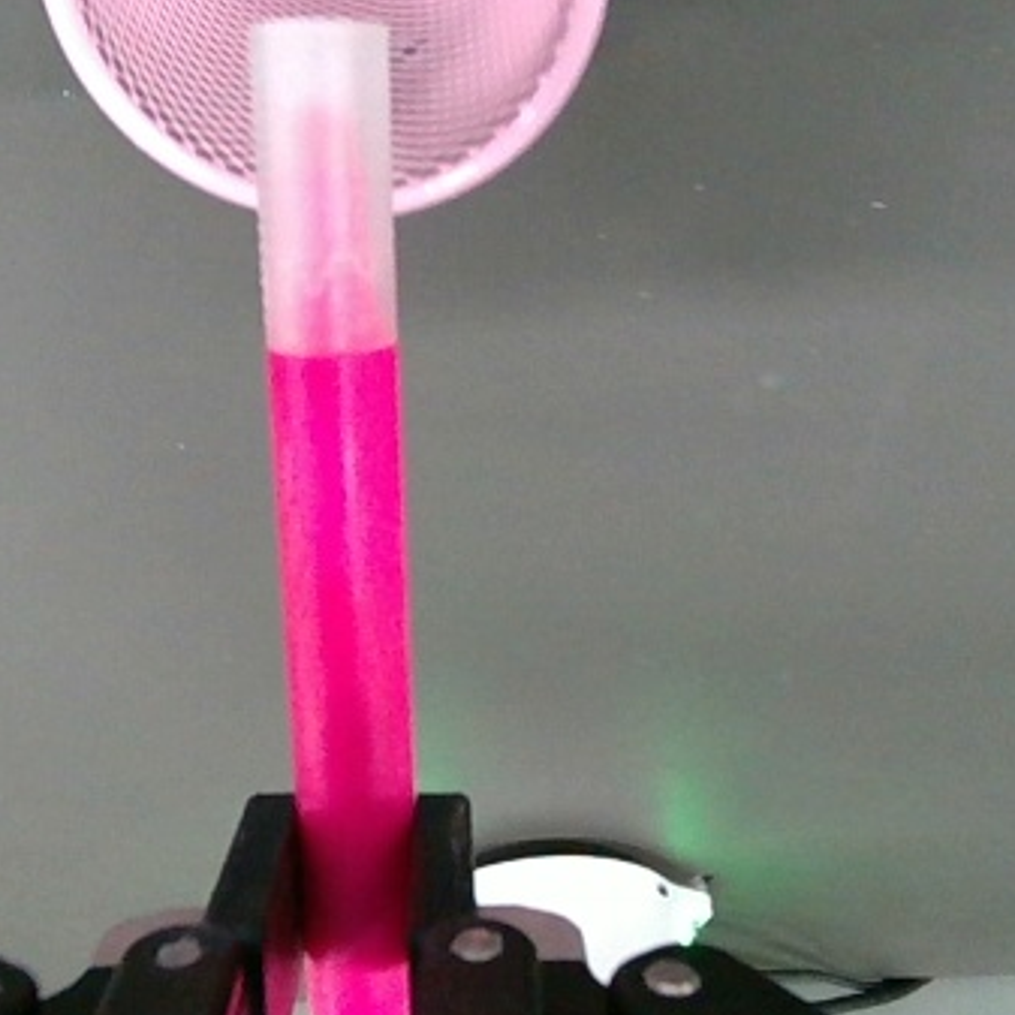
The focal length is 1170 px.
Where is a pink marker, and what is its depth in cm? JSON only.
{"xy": [320, 73], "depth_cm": 12.2}
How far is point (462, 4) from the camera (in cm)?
24.0
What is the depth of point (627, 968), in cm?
11.4
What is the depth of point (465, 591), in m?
0.46
